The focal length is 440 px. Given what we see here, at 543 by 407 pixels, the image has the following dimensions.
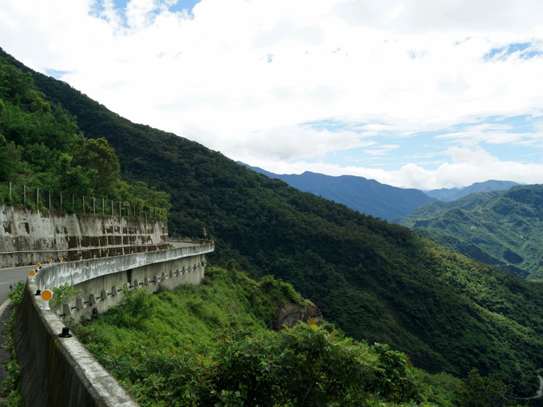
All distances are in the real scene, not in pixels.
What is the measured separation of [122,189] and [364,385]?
4869 centimetres

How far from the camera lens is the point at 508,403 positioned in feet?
188

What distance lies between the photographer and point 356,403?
9.88 meters

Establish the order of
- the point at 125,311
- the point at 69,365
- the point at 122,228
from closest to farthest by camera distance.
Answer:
the point at 69,365 < the point at 125,311 < the point at 122,228

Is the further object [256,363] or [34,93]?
[34,93]

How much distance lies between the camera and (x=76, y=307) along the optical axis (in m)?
15.2

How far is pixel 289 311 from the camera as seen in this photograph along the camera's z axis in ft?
187

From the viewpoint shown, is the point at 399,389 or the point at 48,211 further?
the point at 48,211

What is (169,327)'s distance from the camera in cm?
2228

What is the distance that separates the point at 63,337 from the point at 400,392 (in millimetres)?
10279

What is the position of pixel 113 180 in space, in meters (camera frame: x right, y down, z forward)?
(-17.92, -2.60, 49.62)

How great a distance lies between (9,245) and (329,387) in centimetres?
2372

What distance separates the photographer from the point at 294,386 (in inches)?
394

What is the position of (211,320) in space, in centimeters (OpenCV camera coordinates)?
(-439, 854, 3202)

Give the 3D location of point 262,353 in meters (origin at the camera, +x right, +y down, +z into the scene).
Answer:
(-0.22, 3.42, 10.01)

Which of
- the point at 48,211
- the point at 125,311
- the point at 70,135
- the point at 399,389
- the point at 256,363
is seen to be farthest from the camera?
the point at 70,135

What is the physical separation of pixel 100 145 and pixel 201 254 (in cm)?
1675

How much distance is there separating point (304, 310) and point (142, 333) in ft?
148

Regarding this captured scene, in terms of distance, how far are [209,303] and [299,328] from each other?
93.9ft

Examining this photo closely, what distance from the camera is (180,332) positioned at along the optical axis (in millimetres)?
23322

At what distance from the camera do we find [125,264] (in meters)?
21.8

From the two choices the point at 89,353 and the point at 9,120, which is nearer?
the point at 89,353

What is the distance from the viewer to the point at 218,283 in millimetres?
48151
